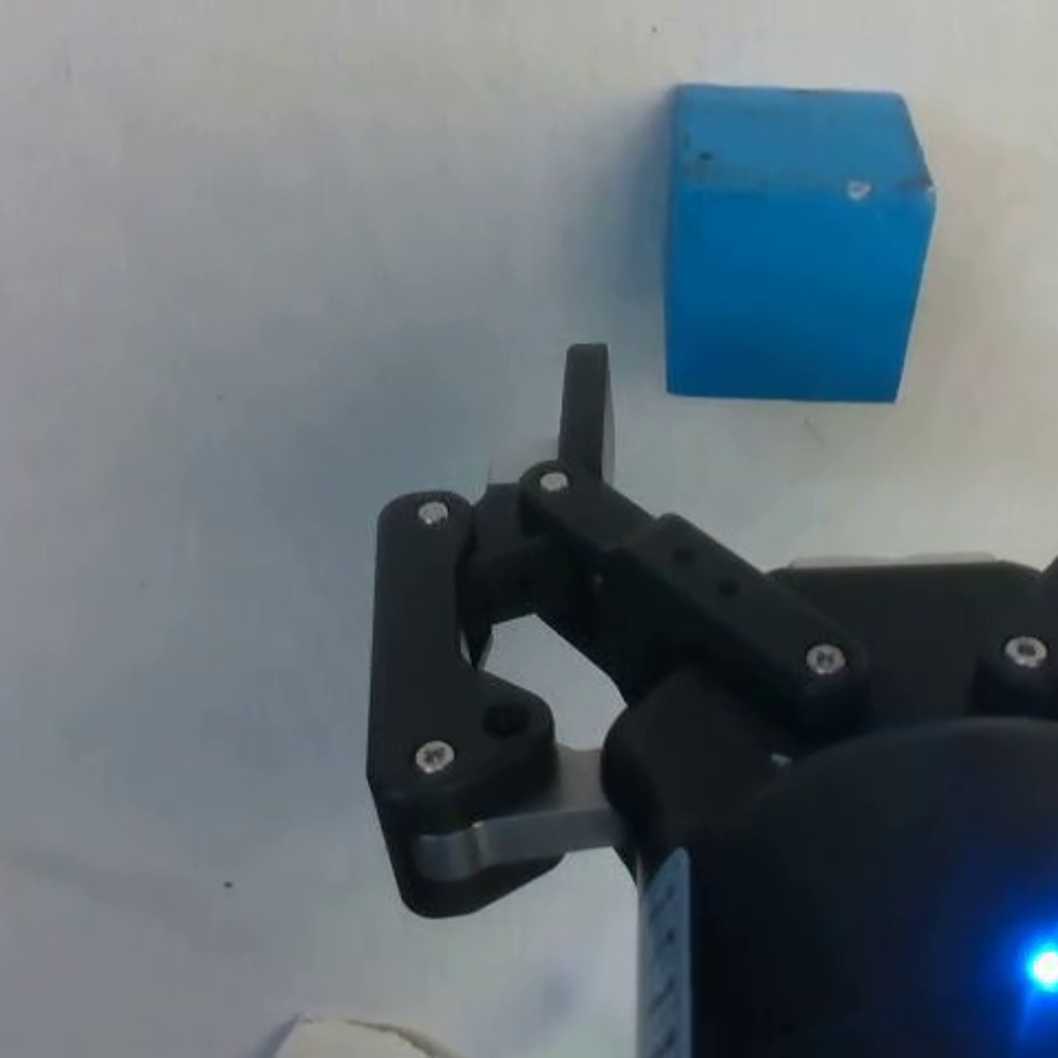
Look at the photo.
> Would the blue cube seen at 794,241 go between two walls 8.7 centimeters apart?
yes
